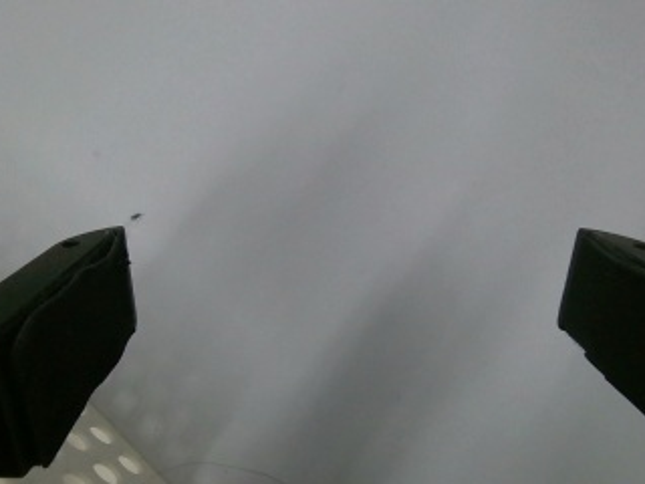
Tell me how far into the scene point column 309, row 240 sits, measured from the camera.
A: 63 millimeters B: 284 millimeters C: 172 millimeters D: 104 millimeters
C: 172 millimeters
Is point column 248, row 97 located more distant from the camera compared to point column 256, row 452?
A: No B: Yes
B: Yes
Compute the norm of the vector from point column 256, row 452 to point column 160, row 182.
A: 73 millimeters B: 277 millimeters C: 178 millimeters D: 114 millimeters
D: 114 millimeters
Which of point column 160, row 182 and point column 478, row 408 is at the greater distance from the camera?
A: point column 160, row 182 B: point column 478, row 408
A: point column 160, row 182
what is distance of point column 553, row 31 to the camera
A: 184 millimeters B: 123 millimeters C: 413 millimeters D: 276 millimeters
A: 184 millimeters
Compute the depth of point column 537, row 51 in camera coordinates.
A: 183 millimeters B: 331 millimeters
A: 183 millimeters
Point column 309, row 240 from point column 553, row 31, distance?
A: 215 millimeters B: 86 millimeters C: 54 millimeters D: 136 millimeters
D: 136 millimeters
